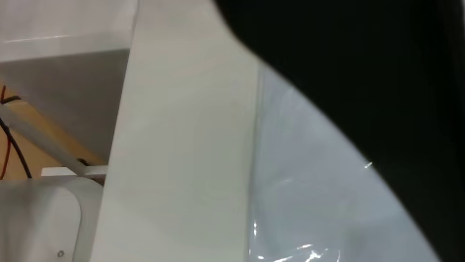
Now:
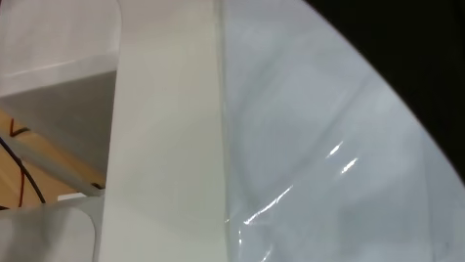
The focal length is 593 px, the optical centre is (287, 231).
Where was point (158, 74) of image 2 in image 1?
[173, 67]
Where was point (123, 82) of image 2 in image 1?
[135, 71]
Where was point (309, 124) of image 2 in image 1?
[329, 141]
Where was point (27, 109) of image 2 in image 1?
[22, 78]
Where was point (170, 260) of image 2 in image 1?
out of view
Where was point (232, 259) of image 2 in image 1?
out of view
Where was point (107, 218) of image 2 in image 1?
[105, 213]
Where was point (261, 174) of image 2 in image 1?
[273, 187]
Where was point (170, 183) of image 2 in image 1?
[175, 184]
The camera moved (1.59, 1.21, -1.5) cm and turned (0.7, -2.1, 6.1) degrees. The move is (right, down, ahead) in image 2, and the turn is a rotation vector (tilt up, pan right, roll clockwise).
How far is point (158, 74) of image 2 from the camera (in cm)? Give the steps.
In image 1: (173, 67)
Lens distortion: small
Corrected for the turn = (173, 67) rotated by (-0.7, 2.1, -6.1) degrees = (179, 88)
Disparity in x = 179 - 158 = 21 px
Pixels from centre = 179 - 287 = -108 px
Depth = (focal length * move right - pixels from centre * move ahead) / disparity = (593 * 1.59 - (-108) * (-1.5)) / 21 = (942.87 - 162) / 21 = 780.87 / 21 = 37.2 cm
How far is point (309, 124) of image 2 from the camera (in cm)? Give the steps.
In image 1: (329, 141)
Lens distortion: small
Corrected for the turn = (329, 141) rotated by (-0.7, 2.1, -6.1) degrees = (341, 143)
Disparity in x = 341 - 309 = 32 px
Pixels from centre = 341 - 287 = 54 px
Depth = (focal length * move right - pixels from centre * move ahead) / disparity = (593 * 1.59 - 54 * (-1.5)) / 32 = (942.87 - (-81)) / 32 = 1023.87 / 32 = 32.0 cm
